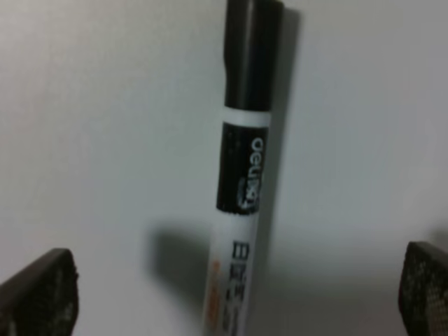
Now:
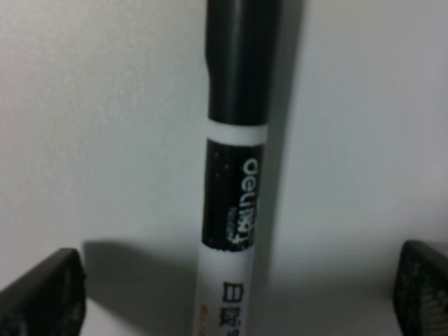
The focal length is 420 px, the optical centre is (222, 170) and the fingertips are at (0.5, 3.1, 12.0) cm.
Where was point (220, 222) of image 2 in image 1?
[232, 190]
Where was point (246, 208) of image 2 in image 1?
[253, 179]
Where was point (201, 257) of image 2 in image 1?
[215, 221]
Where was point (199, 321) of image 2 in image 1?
[212, 277]
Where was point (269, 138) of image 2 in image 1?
[273, 125]
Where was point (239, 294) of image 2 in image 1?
[246, 253]
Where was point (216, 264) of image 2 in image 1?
[228, 225]
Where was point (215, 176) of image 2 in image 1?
[229, 152]
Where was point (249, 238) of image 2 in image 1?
[255, 205]
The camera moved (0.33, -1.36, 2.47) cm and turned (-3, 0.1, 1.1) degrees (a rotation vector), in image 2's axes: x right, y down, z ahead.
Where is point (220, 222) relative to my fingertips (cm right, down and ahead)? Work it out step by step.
Same point in image 1: (232, 190)
Lens distortion: small
With the camera's turn undone = (232, 190) rotated by (3, -0.1, -1.1) degrees = (231, 168)
Shift in y = 168 - 222 = -54 px
Pixels from centre = 168 - 170 = -2 px
Depth = (focal length * move down - pixels from centre * move ahead) / shift = (420 * (-1.36) - (-2) * 2.47) / (-54) = (-571.2 - (-4.94)) / (-54) = -566.26 / (-54) = 10.5 cm
Right of the camera = (x - centre x) * depth / focal length = (220 - 222) * 10.5 / 420 = -0.1 cm
Down from the camera = (y - centre y) * depth / focal length = (222 - 170) * 10.5 / 420 = 1.3 cm
From the fingertips = (right, down, depth) - fingertips = (-0.1, 1.3, 10.5) - (0.5, 3.1, 12.0) = (-0.6, -1.8, -1.5) cm
Is that point where the fingertips would close? no
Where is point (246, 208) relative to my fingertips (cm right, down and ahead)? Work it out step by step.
Same point in image 1: (253, 179)
Lens distortion: small
With the camera's turn undone = (253, 179) rotated by (3, -0.1, -1.1) degrees = (252, 156)
Shift in y = 156 - 208 = -52 px
Pixels from centre = 156 - 170 = -14 px
Depth = (focal length * move down - pixels from centre * move ahead) / shift = (420 * (-1.36) - (-14) * 2.47) / (-52) = (-571.2 - (-34.58)) / (-52) = -536.62 / (-52) = 10.3 cm
Right of the camera = (x - centre x) * depth / focal length = (246 - 222) * 10.3 / 420 = 0.6 cm
Down from the camera = (y - centre y) * depth / focal length = (208 - 170) * 10.3 / 420 = 0.9 cm
From the fingertips = (right, down, depth) - fingertips = (0.6, 0.9, 10.3) - (0.5, 3.1, 12.0) = (0.1, -2.2, -1.7) cm
Is that point where the fingertips would close? no
